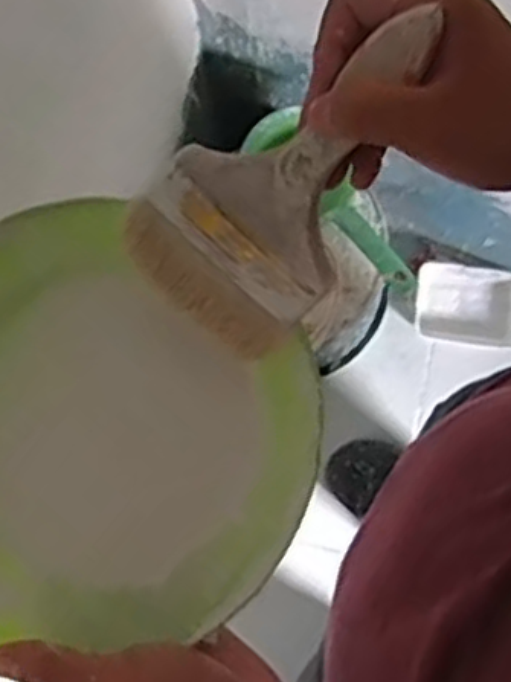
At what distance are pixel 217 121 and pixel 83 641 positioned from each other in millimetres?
847

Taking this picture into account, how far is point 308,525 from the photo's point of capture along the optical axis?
1455 mm

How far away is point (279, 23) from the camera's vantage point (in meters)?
0.94

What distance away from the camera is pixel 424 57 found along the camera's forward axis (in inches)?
13.50

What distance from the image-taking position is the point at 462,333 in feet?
4.88

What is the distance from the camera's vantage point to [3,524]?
0.48 metres

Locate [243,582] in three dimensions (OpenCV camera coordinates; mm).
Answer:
(-5, 110, 463)

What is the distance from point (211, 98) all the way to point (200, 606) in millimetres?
842

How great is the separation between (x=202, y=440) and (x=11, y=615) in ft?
0.39

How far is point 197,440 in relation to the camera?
49.9 centimetres

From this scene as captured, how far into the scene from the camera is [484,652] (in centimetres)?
34.2

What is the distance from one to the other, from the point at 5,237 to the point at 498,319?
114.1cm

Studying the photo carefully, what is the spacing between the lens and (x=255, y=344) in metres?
0.46

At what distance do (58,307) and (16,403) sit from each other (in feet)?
0.17

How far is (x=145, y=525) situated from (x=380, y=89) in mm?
258

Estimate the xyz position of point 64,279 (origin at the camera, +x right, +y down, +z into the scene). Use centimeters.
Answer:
(-9.8, -3.3, 48.2)

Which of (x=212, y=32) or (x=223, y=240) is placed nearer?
(x=223, y=240)

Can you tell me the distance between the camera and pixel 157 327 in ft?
1.62

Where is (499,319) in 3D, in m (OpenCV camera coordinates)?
(0.392, -0.037, 1.488)
